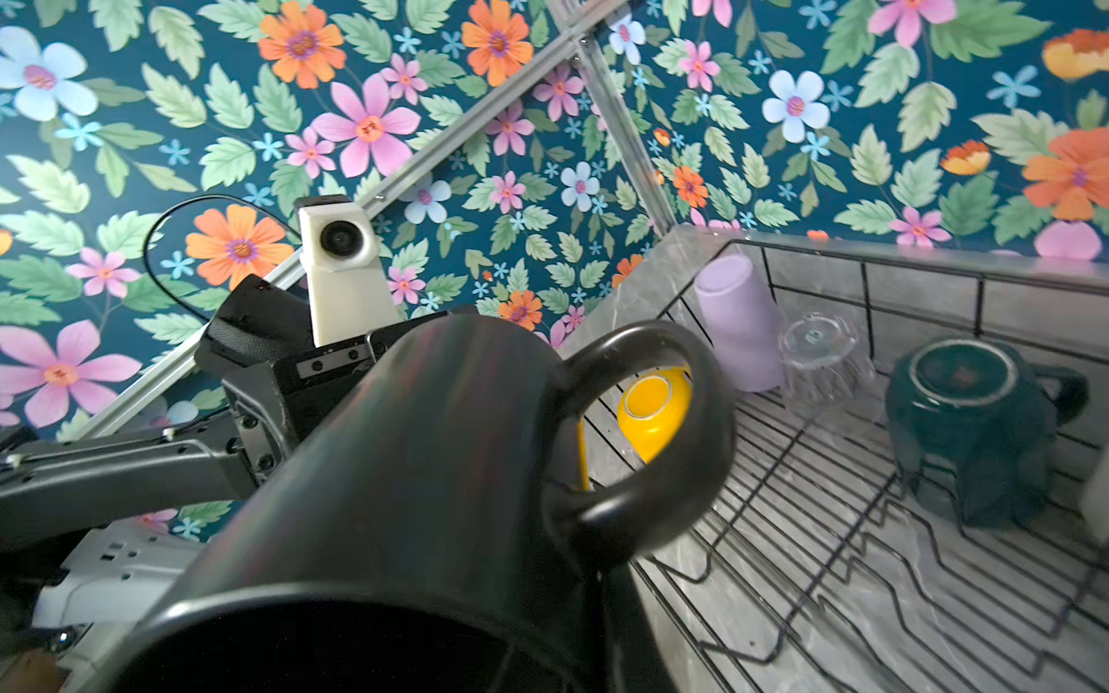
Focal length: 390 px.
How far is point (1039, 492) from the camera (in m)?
0.246
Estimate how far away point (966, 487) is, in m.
0.246
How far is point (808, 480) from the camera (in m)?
0.371
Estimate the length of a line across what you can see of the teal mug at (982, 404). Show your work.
Actual size ≈ 12.2 cm
Edges: (937, 512), (1007, 345)
Size in the image = √((1007 - 937)² + (512 - 345)²) = 181 px
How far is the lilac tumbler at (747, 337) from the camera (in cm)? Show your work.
Actual size ≈ 14.5 cm
Edges: (721, 257), (765, 390)
Size in the image = √((765 - 721)² + (390 - 257)²) = 140 px
Distance = focal length × actual size / size in the image = 390 × 14.5 / 140 = 40.4 cm
